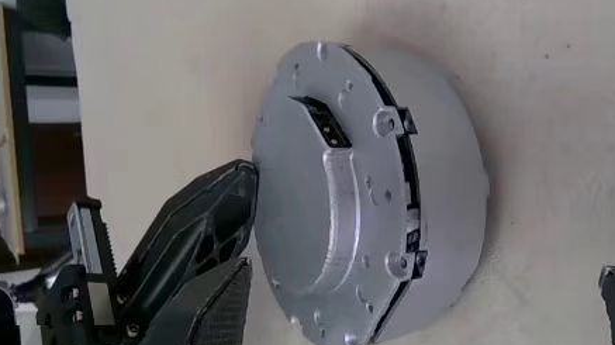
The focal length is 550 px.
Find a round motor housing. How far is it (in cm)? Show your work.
Location: (373, 200)
Edge pixels: (370, 49), (370, 342)
Apparent size = 342 - 49 = 293 px
Physical size ≈ 7.9 cm
Depth = focal length * physical size / apparent size = 550 * 7.9 / 293 = 14.8 cm
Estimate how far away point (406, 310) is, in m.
0.143
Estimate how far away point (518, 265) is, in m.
0.149
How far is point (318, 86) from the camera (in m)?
0.157
